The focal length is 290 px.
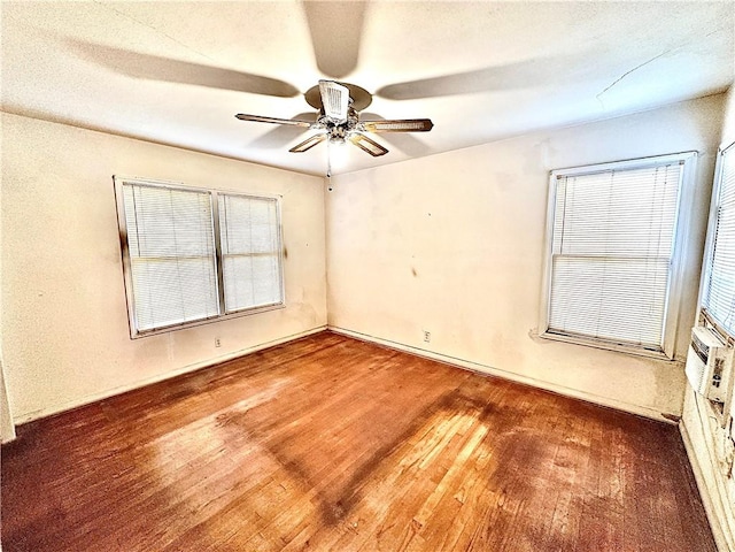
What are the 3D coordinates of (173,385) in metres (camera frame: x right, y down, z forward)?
(-2.11, 1.19, 3.10)

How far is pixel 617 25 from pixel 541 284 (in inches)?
81.6

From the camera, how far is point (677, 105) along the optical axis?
219 centimetres

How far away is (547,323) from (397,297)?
1830 mm

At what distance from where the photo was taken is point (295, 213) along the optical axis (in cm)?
443

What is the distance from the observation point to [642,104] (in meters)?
2.21

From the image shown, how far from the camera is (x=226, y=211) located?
364 centimetres

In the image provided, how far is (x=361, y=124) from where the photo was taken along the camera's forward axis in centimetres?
205

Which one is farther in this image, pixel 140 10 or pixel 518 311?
pixel 518 311

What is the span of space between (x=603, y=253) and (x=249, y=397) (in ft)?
11.8

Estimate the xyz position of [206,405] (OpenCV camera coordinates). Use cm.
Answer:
(-155, 124, 274)

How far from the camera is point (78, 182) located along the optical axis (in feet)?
8.61

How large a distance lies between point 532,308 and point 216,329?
374 centimetres

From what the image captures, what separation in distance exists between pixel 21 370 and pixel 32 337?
0.94 feet

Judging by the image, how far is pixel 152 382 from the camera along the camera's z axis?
3.14 m

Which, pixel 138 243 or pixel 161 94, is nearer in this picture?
pixel 161 94

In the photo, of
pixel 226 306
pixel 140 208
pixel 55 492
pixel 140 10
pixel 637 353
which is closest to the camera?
pixel 140 10

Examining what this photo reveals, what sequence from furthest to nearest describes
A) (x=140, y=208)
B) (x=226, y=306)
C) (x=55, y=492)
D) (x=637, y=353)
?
(x=226, y=306)
(x=140, y=208)
(x=637, y=353)
(x=55, y=492)

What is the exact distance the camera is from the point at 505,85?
1956 millimetres

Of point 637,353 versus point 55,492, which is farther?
point 637,353

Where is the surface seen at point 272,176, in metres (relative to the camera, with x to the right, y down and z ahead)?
(-1.36, -1.42, 4.09)

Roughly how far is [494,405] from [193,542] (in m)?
2.43

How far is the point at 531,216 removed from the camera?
115 inches
